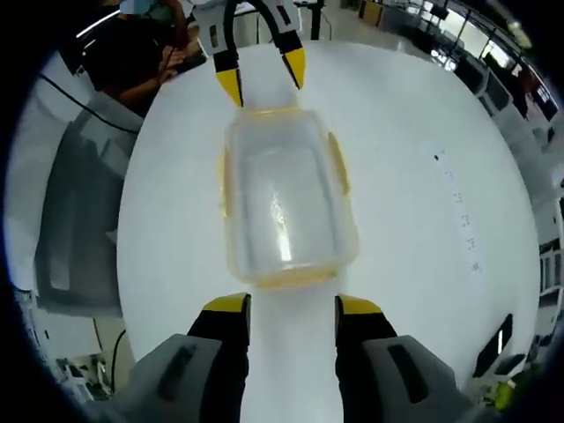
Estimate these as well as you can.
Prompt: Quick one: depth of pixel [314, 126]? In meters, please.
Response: 0.267

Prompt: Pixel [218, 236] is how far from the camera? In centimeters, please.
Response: 22.0

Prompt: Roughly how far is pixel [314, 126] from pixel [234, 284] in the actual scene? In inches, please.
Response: 9.9

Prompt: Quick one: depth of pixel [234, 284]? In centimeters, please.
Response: 20.2

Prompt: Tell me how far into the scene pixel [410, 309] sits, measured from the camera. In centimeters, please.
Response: 18.3

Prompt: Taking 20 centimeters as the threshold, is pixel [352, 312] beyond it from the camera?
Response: Nope.

